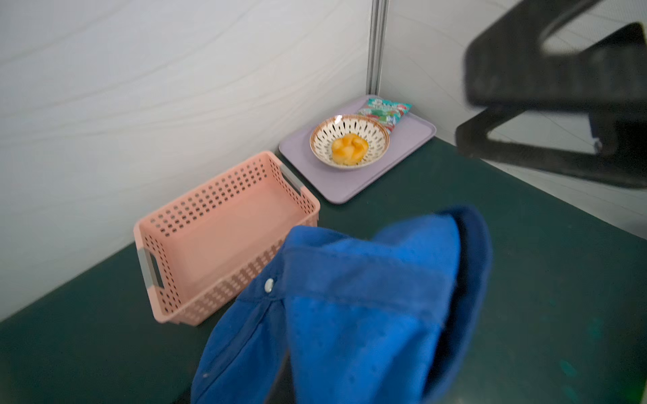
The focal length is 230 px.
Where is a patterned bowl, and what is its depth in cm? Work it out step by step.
Location: (324, 141)
Edge pixels: (310, 142), (389, 142)
Apparent size = 389 - 310 = 79 px
Actual size ~ 20.0 cm
Depth = focal length * actual size / apparent size = 230 * 20.0 / 79 = 58.2 cm
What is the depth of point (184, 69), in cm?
40.5
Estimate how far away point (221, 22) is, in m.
0.403
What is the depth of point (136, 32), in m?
0.341
